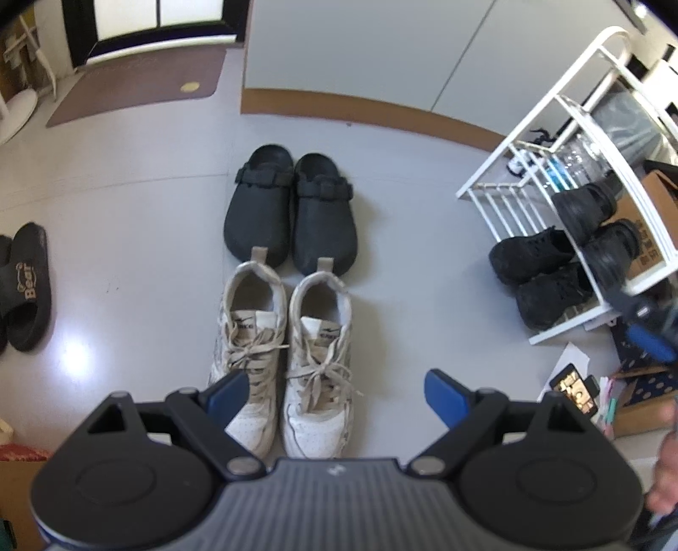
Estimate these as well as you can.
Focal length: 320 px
What's farther from the viewpoint: the point at [134, 418] or the point at [237, 275]?
Answer:
the point at [237, 275]
Depth estimate for the point at [86, 185], please. In millimeters, please.
Answer:
504 mm
What's the range from the camera to the point at [110, 284]? In millimeters, please.
Answer:
452 mm
How far back from the lens is the point at [405, 279]? In millimeters, please.
Answer:
597 mm
